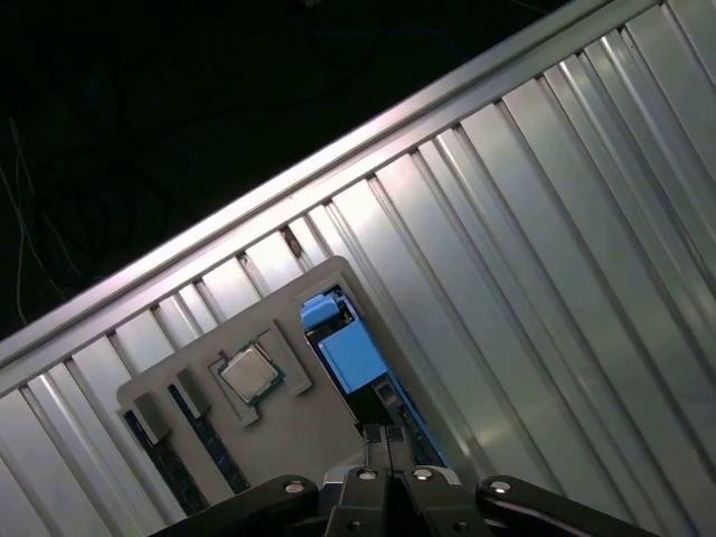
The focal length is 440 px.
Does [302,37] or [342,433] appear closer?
[342,433]

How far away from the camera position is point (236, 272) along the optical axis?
0.348 m

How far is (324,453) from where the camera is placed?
345 mm

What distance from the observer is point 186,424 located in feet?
1.112

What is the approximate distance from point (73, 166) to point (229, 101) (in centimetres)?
44.1

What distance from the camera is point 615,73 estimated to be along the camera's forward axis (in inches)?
14.09

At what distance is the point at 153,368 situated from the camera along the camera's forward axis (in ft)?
1.111

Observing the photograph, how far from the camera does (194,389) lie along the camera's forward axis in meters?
0.329

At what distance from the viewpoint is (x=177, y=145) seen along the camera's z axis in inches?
44.33

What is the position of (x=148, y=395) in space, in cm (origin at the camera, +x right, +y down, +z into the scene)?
(-16.0, 9.2, 33.5)

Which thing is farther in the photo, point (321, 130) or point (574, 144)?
point (321, 130)

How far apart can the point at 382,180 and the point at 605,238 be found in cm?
18.9

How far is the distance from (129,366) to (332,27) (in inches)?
42.15

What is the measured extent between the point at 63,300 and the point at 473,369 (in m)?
1.178

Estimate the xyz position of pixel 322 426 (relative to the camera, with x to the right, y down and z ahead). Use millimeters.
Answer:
(-28, 118, 344)

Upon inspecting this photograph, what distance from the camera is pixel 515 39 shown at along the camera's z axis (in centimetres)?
35.0

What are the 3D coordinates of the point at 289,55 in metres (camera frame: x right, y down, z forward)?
(-0.177, -0.564, 1.131)

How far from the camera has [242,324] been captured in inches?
13.38

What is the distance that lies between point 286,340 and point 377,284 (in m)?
0.083

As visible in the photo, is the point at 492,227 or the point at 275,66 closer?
the point at 492,227

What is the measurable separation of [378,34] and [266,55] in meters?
0.295
